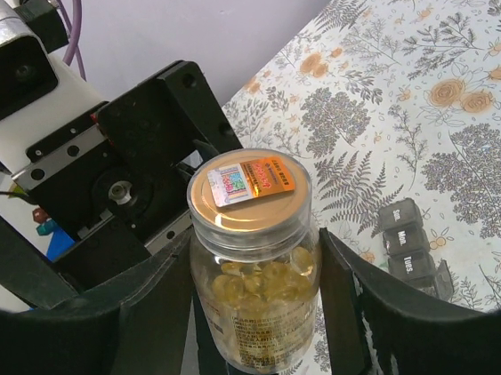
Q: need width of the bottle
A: ~47 mm.
